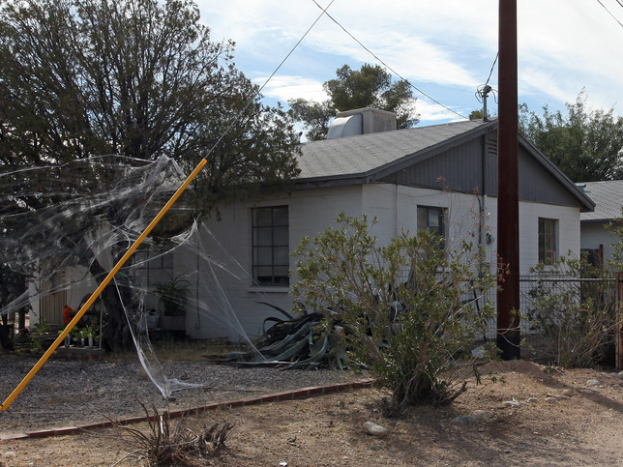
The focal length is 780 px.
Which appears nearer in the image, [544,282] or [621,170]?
[544,282]

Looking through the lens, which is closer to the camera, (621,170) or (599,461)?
(599,461)

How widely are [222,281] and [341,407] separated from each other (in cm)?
815

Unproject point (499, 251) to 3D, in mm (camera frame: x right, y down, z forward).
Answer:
(2533, 248, 10352)

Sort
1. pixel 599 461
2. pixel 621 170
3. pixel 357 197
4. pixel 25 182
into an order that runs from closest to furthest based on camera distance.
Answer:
pixel 599 461, pixel 25 182, pixel 357 197, pixel 621 170

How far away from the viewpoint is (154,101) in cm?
1252

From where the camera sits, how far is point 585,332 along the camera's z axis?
1115 cm

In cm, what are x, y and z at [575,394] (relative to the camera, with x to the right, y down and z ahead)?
(322, 196, 937)

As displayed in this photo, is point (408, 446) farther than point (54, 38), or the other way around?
point (54, 38)

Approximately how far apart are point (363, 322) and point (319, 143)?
10.7m

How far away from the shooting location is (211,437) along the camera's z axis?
20.7 ft

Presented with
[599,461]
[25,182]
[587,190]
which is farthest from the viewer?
[587,190]

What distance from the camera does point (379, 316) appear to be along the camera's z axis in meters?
8.02

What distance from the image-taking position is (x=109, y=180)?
35.3 feet

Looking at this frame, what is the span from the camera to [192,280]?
15199 millimetres

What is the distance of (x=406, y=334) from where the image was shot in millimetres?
7733

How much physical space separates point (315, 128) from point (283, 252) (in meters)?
28.8

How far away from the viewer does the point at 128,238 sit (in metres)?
8.77

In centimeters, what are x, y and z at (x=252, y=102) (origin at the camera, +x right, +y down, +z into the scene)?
(-101, -229, 1359)

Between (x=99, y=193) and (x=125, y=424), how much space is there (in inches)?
159

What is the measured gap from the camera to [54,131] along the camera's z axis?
39.1 feet

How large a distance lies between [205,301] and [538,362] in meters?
6.80

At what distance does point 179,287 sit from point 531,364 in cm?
728
